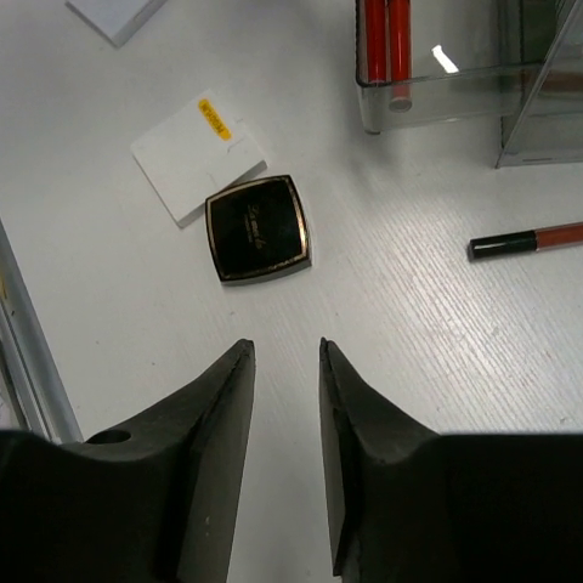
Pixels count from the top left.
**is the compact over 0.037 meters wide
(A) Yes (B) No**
(A)

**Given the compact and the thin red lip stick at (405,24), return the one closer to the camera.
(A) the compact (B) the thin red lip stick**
(B)

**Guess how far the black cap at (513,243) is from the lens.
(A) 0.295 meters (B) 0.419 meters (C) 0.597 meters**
(A)

